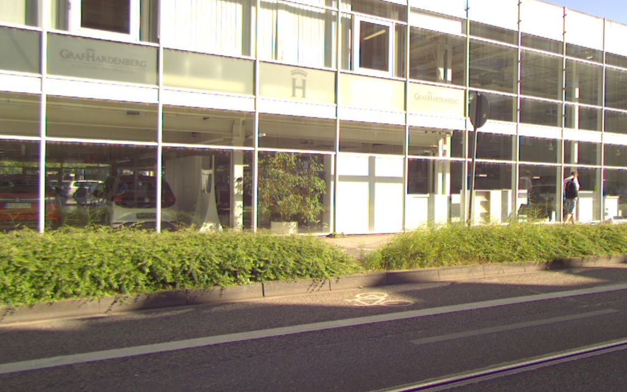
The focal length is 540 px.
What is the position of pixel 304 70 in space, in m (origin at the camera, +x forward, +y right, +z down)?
(13.18, -0.21, -2.92)

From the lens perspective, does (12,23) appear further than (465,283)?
Yes

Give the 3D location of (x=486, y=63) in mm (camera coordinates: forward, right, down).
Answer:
(21259, 6877, -5055)

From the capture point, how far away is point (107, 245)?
6.78 meters

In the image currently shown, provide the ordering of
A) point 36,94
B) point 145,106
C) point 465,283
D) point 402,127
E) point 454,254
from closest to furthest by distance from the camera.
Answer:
point 465,283, point 454,254, point 36,94, point 145,106, point 402,127

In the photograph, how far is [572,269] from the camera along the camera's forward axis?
29.9 feet

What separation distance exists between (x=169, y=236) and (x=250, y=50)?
645 cm

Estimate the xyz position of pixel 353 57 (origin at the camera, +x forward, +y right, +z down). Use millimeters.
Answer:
(13746, 1041, -3386)

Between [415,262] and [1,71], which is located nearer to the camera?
[415,262]

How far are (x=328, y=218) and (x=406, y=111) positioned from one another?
11.6 feet

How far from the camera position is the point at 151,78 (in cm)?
1141

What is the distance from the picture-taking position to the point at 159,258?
6895 millimetres

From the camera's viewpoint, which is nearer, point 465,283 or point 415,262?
point 465,283

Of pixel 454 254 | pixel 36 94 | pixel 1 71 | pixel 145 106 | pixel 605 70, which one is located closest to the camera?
pixel 454 254

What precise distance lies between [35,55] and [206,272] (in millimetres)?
6152

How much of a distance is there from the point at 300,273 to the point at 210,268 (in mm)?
1242

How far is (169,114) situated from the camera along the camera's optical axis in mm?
12739

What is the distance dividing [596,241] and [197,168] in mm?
10197

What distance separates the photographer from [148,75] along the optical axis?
11.5m

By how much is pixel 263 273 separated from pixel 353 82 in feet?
25.3

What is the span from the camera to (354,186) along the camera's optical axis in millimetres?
14611

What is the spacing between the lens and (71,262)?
6460mm

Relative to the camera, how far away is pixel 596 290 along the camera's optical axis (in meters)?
7.29
